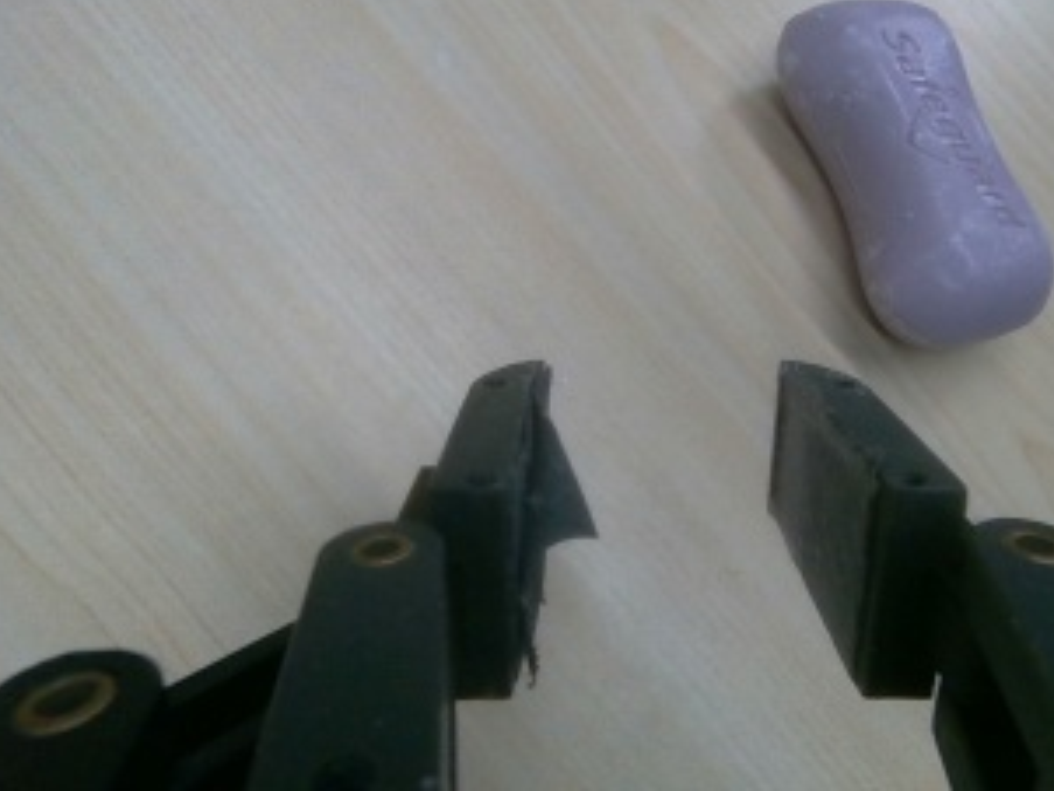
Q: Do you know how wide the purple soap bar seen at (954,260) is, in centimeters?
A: about 3.7 centimeters
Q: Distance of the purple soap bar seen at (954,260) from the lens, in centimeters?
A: about 17.1 centimeters
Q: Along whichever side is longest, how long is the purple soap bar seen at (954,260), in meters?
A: about 0.090 meters
